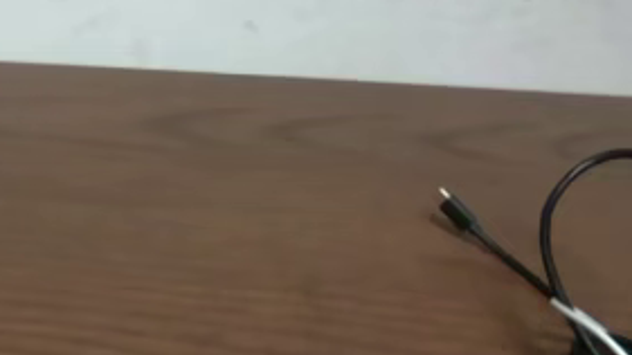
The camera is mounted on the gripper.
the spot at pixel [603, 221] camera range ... 48 centimeters
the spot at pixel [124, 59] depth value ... 60 centimeters
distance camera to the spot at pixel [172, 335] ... 34 centimeters
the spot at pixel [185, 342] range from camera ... 34 centimeters
